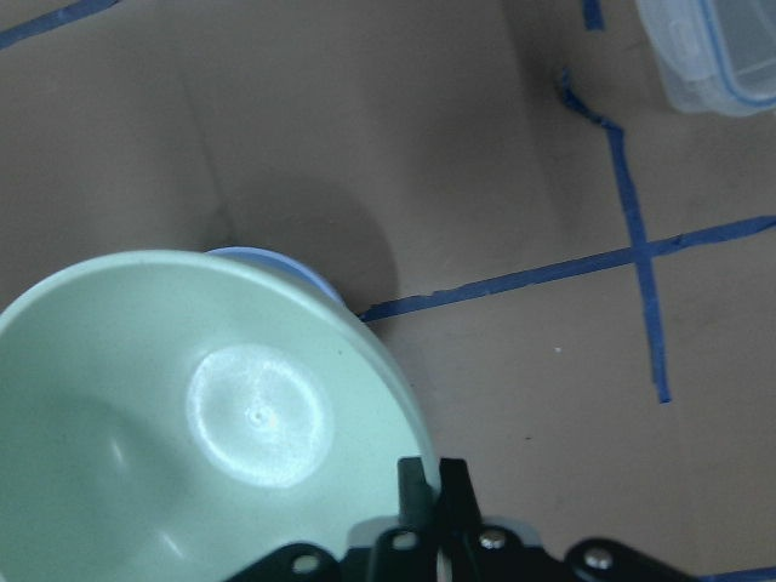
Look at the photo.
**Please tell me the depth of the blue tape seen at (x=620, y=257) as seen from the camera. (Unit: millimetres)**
Roughly 347 mm.

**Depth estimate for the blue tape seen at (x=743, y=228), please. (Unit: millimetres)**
Roughly 334 mm.

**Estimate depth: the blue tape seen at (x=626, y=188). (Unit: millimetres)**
Roughly 338 mm.

